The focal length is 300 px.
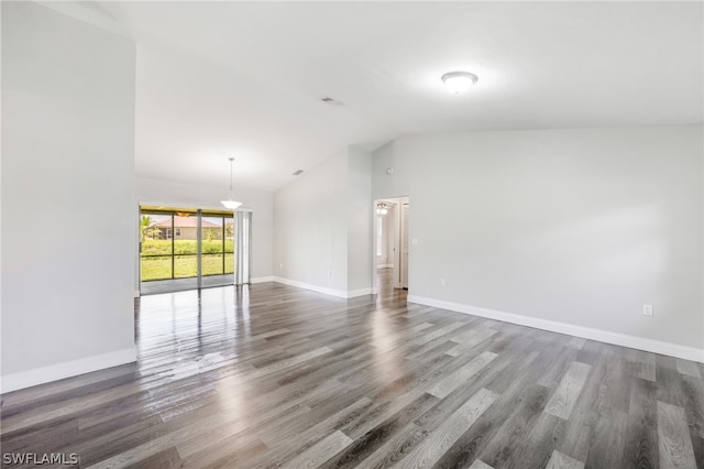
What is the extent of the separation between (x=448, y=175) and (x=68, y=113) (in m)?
5.07

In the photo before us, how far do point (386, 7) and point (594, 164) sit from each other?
351 centimetres

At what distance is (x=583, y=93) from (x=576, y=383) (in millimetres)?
2763

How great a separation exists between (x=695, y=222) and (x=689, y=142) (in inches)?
35.6

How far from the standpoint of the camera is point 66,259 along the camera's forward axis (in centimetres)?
280

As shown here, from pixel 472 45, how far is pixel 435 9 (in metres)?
0.53

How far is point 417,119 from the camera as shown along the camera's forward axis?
468cm

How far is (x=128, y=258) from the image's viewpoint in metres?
3.14

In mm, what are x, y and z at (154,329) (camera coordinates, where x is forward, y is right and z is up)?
(4215, -2738, -1320)

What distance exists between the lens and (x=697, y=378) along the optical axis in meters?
2.93

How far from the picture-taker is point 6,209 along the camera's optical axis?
2.54m

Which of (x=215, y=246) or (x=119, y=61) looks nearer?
(x=119, y=61)

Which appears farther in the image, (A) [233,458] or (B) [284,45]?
(B) [284,45]

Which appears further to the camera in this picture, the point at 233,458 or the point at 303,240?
the point at 303,240

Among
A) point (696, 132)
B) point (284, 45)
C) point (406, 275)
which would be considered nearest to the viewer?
point (284, 45)

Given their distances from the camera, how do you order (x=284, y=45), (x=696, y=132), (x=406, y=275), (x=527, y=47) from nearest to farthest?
(x=527, y=47)
(x=284, y=45)
(x=696, y=132)
(x=406, y=275)

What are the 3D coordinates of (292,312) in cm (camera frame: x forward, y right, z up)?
(518, -102, -132)

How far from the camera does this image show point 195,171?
21.5 ft

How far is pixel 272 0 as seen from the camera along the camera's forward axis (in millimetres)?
2234

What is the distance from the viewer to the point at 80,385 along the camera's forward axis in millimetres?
2639

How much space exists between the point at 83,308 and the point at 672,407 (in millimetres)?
5169

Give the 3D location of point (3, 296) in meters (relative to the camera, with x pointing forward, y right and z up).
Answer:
(2.52, -2.89, -0.52)

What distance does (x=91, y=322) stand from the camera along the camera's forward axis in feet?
9.62
